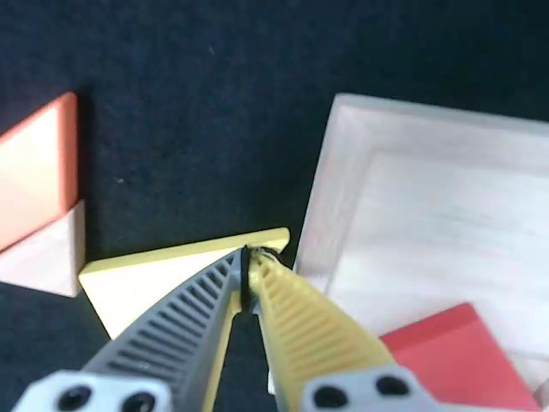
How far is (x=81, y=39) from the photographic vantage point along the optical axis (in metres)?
0.10

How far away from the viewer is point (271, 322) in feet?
0.31

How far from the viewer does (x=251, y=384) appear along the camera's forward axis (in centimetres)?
16.7

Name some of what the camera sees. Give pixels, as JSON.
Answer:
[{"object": "yellow triangle", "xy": [145, 280]}]

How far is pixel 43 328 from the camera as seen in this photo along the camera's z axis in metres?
0.15

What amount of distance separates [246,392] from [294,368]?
0.337 feet

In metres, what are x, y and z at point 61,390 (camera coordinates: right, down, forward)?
(-0.036, 0.034, 0.069)

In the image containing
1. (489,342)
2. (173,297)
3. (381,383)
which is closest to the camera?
(381,383)

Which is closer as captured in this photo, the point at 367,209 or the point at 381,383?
the point at 381,383

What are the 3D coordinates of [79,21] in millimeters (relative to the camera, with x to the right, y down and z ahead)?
(-44, -43, 94)

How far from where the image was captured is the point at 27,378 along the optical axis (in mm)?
173

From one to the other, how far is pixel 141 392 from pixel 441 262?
0.09 m

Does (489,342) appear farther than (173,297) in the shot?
Yes

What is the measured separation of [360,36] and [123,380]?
88 mm

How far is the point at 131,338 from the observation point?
0.287 feet

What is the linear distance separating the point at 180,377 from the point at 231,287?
33 millimetres

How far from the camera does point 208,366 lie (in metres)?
0.09

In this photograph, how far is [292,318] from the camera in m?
0.09
